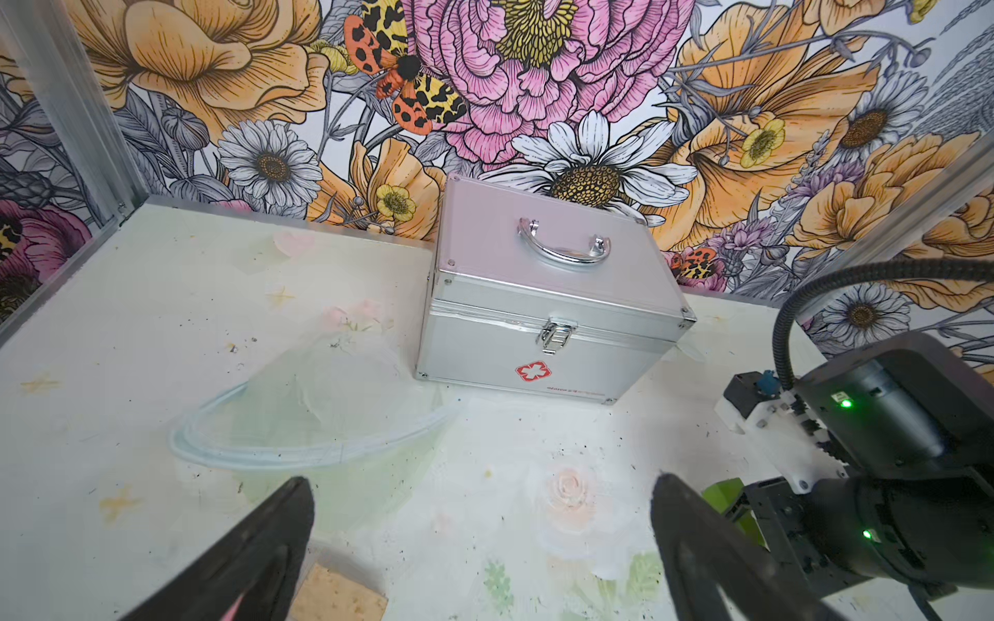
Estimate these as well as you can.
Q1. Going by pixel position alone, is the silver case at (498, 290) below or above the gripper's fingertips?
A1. above

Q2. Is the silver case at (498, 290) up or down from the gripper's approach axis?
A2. down

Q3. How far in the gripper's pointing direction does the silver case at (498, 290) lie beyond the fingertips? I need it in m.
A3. 0.21 m

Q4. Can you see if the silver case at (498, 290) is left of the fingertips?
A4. no

